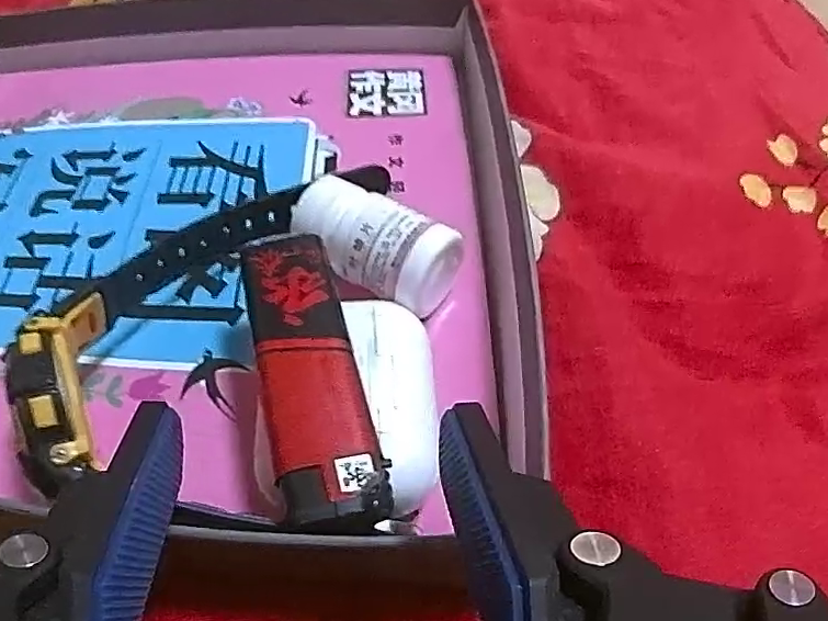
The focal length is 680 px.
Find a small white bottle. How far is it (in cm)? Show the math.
Pixel: (385, 246)
Edge pixels: (355, 283), (396, 202)
Apparent size = √((396 - 355)² + (283 - 202)²) = 91 px
Real size ≈ 2.5 cm
Distance = focal length · real size / apparent size = 680 · 2.5 / 91 = 18.7 cm
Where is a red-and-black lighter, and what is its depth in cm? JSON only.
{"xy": [330, 474], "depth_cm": 13.0}
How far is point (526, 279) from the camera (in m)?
0.165
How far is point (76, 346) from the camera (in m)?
0.167
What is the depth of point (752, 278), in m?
0.196
